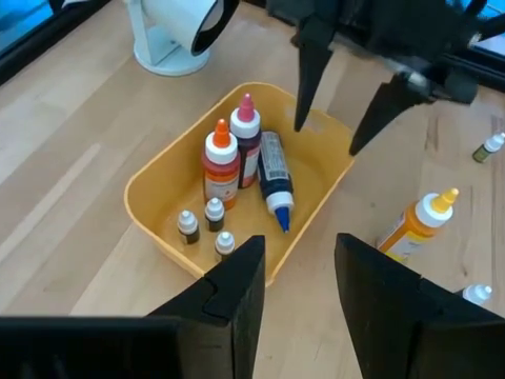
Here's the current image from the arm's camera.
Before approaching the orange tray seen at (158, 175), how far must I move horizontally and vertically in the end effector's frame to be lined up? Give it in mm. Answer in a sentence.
Shift 108 millimeters to the left and 31 millimeters down.
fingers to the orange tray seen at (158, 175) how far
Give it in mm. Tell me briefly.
Something like 215 millimeters.
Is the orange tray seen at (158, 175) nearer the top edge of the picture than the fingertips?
Yes.
